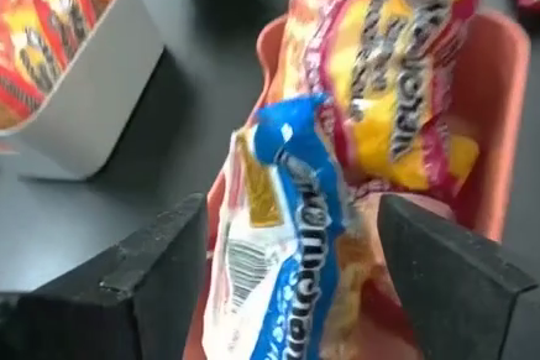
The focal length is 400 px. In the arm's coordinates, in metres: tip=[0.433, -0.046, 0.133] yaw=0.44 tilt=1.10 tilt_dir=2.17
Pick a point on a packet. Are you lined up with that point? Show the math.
Packet: pixel (292, 267)
Spot straight below the gripper: (300, 221)
Gap right in the picture: about -0.005 m
Gap up in the picture: about -0.010 m
Picture right, in the arm's axes = (cos(yaw), sin(yaw)) = (cos(0.44), sin(0.44)) = (0.905, 0.426)
Picture up, in the arm's axes = (-sin(yaw), cos(yaw)) = (-0.426, 0.905)
Move = gap right * picture right + gap up * picture up = -0.005 * (0.905, 0.426) + (-0.010) * (-0.426, 0.905) = (0.000, -0.011) m
Goal = tip + move = (0.433, -0.046) + (0.000, -0.011) = (0.433, -0.057) m
Distance to move = sqrt(0.000^2 + (-0.011)^2) = 0.011 m
Lined up (within 0.02 m)? 0.011 < 0.02, so yes
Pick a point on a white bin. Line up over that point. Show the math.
White bin: pixel (58, 147)
Spot straight below the gripper: (300, 221)
Gap right in the picture: about -0.203 m
Gap up in the picture: about 0.145 m
Picture right, in the arm's axes = (cos(yaw), sin(yaw)) = (cos(0.44), sin(0.44)) = (0.905, 0.426)
Picture up, in the arm's axes = (-sin(yaw), cos(yaw)) = (-0.426, 0.905)
Move = gap right * picture right + gap up * picture up = -0.203 * (0.905, 0.426) + 0.145 * (-0.426, 0.905) = (-0.245, 0.045) m
Goal = tip + move = (0.433, -0.046) + (-0.245, 0.045) = (0.188, -0.001) m
Distance to move = sqrt((-0.245)^2 + 0.045^2) = 0.249 m
Lined up before the move (within 0.02 m)? 0.249 >= 0.02, so no
